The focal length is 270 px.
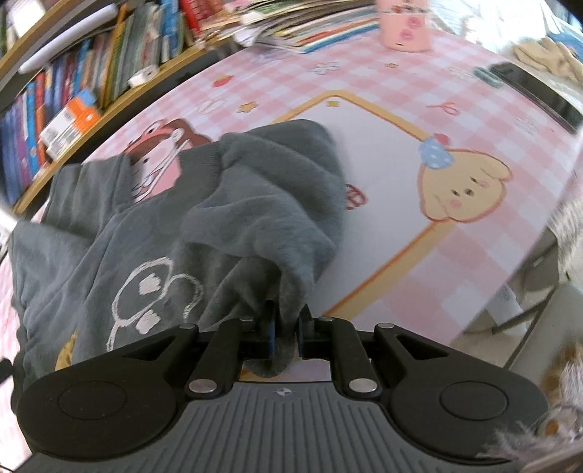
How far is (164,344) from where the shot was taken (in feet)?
0.249

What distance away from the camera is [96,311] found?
187mm

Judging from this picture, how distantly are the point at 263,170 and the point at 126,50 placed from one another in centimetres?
53.3

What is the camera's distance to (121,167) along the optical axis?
0.291 metres

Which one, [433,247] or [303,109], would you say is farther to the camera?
[303,109]

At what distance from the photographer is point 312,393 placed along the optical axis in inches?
2.12

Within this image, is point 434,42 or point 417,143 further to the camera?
point 434,42

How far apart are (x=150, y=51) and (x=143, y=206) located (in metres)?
0.475

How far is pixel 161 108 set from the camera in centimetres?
41.7

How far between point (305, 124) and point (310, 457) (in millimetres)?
218

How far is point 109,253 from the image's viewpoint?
213 mm

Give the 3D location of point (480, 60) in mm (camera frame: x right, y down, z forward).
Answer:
(299, -278, 258)

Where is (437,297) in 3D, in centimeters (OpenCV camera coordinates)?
(9.6, 3.4, 14.8)

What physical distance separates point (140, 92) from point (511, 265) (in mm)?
635

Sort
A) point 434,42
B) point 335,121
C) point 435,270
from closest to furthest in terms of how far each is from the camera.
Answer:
point 435,270 < point 335,121 < point 434,42

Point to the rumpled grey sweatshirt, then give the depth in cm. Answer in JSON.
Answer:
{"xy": [153, 233], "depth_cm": 20.6}

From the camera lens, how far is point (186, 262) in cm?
17.7

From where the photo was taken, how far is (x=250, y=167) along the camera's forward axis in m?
0.194
